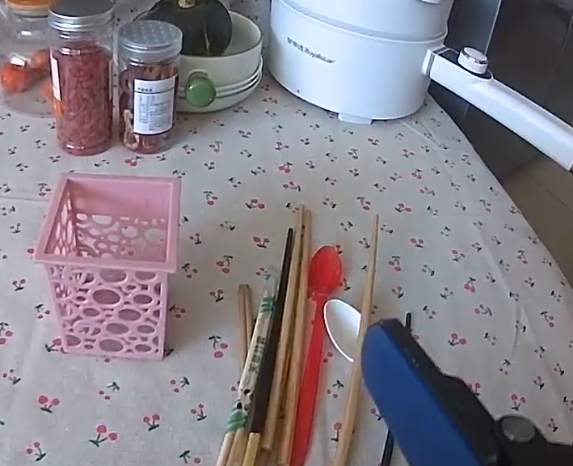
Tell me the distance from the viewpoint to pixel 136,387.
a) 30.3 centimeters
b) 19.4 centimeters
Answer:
a
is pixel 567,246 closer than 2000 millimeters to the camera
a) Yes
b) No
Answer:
a
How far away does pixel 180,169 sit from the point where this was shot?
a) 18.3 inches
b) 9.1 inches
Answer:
a
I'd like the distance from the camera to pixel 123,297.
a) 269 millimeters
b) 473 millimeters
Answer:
a
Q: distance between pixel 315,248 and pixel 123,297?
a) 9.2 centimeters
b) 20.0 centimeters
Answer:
b
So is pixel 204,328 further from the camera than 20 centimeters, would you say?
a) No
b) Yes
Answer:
b
